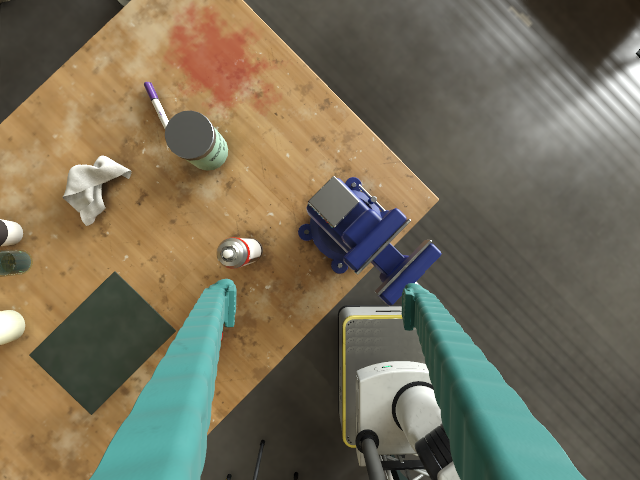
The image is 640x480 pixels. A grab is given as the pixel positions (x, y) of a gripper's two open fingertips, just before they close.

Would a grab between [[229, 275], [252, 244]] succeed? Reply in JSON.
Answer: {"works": false, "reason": "slips"}

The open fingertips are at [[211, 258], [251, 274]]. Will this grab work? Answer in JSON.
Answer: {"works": false, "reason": "slips"}

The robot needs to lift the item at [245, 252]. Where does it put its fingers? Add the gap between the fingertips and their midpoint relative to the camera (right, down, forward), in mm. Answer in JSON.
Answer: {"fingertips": [[221, 269], [243, 238]], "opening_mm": 77, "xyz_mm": [-176, 28, 500]}

